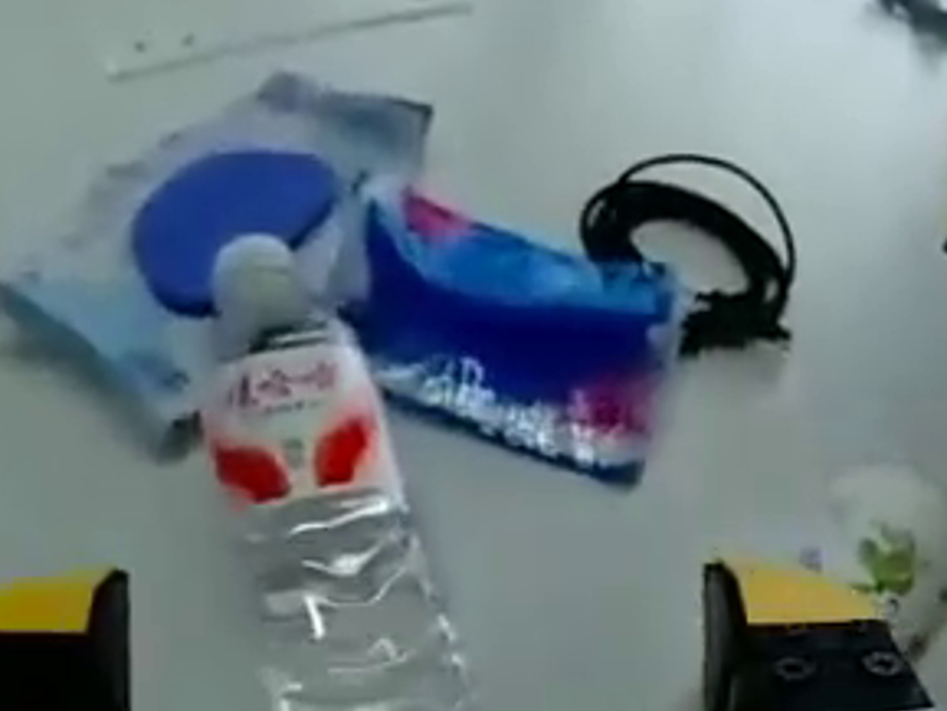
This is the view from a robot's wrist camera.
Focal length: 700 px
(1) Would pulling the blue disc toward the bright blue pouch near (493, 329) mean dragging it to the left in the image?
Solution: no
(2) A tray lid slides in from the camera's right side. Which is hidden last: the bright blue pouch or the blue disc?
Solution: the blue disc
